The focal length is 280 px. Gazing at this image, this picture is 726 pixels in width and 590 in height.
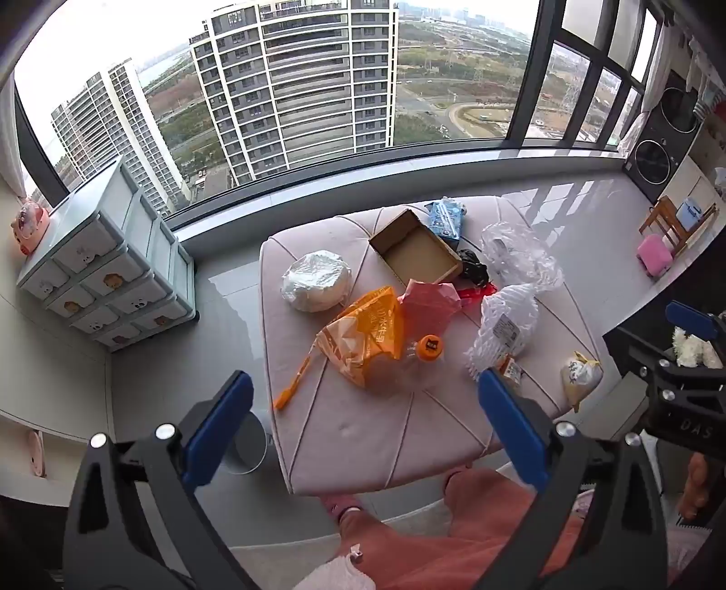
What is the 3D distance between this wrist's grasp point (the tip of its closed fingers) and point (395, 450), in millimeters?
314

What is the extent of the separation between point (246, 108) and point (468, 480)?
5.828 feet

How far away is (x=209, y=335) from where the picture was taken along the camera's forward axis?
3.731ft

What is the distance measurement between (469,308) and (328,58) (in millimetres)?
1359

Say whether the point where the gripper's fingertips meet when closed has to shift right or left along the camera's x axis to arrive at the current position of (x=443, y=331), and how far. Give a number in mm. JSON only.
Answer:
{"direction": "right", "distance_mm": 125}

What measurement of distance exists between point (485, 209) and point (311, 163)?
111.1cm

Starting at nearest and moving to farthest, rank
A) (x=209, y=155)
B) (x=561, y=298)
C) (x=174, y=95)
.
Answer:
(x=561, y=298) → (x=174, y=95) → (x=209, y=155)

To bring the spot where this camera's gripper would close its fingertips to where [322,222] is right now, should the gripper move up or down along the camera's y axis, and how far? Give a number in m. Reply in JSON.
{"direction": "up", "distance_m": 0.198}

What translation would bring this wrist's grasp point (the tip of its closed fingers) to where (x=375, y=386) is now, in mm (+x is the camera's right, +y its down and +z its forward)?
(17, 107, 290)

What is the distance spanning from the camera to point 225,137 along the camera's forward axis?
1.18 meters

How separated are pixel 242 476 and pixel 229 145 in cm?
158.3

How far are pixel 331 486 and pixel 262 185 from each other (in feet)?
4.55

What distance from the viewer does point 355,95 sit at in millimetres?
1229

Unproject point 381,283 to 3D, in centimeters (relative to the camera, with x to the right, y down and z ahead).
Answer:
(3.2, -2.3, 50.7)

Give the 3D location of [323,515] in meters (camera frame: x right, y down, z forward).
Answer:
(-0.149, 0.802, 0.779)

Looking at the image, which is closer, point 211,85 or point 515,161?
point 211,85

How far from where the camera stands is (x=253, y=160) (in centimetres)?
135.5

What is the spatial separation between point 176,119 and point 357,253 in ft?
4.37

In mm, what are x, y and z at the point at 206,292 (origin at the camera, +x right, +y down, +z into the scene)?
(-795, -20, 1247)

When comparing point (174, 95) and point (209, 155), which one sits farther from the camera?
point (209, 155)

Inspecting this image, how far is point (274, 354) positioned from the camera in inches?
17.74

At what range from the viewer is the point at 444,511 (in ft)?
2.53

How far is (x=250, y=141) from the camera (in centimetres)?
125.1

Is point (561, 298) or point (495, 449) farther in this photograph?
point (561, 298)

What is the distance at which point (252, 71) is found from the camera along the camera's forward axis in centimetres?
93.6

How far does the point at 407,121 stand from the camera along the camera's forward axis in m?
1.42

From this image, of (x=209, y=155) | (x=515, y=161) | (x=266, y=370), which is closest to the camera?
(x=266, y=370)
